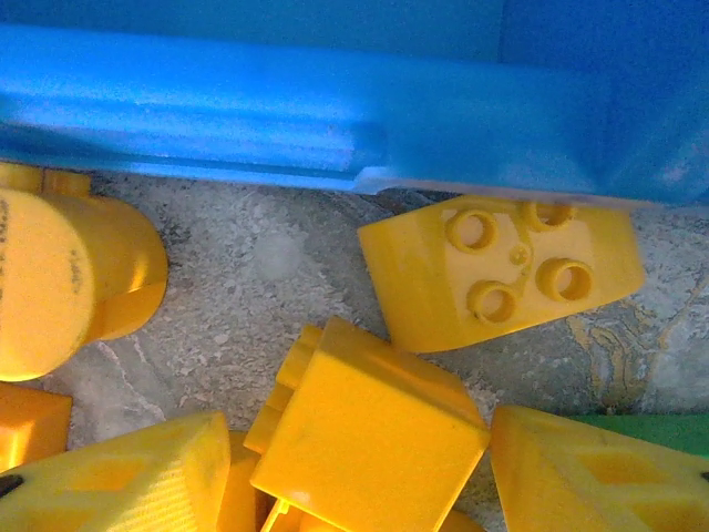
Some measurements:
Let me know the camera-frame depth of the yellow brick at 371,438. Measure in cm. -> 8.4 centimeters.
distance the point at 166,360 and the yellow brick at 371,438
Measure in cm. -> 6.4 centimeters.
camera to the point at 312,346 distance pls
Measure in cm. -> 9.2 centimeters.
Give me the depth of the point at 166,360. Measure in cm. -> 11.7 centimeters.
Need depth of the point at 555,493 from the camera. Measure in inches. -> 2.6 inches.
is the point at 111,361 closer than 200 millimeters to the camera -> Yep.
